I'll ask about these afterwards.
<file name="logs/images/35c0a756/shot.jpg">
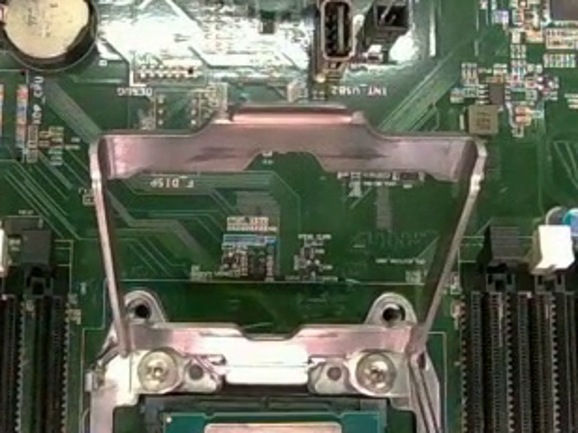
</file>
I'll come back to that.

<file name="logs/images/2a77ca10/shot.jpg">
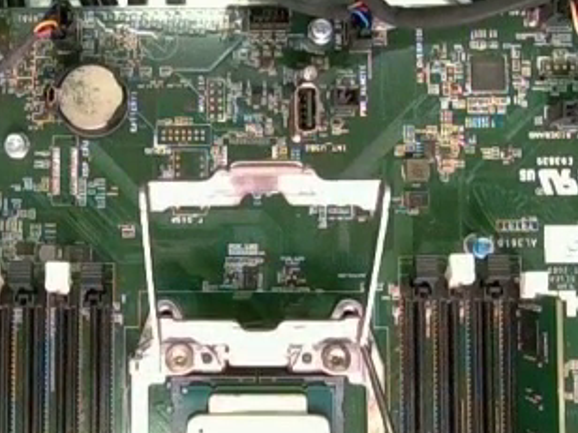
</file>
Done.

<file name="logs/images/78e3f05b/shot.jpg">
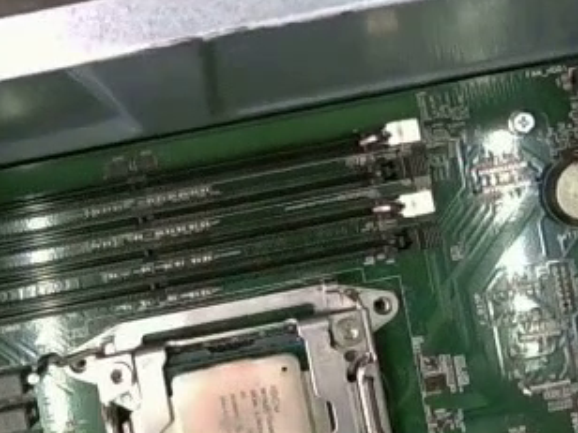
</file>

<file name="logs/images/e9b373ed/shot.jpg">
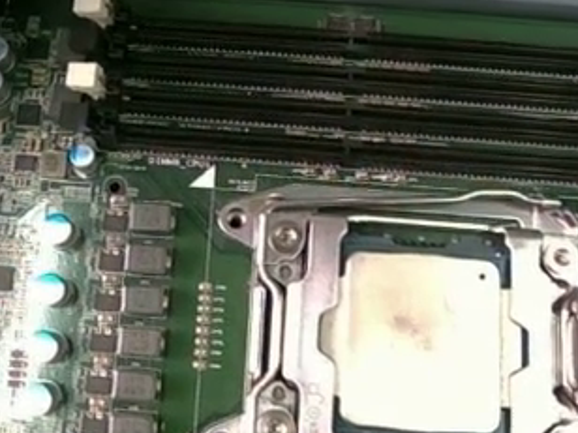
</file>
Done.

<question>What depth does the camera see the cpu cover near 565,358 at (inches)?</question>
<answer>Looks like 7.4 inches.</answer>
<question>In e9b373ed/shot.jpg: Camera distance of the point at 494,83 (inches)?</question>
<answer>About 8.0 inches from the camera.</answer>
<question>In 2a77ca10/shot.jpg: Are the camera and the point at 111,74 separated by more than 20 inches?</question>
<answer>no</answer>
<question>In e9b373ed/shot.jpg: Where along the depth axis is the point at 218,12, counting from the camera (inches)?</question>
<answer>That's 8.0 inches.</answer>
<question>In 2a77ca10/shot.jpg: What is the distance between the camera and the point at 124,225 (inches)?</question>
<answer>It's 8.8 inches away.</answer>
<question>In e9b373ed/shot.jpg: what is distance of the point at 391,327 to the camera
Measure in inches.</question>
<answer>Around 7.2 inches.</answer>
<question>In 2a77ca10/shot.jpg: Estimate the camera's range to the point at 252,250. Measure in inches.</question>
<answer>The camera is 9.0 inches from the point at 252,250.</answer>
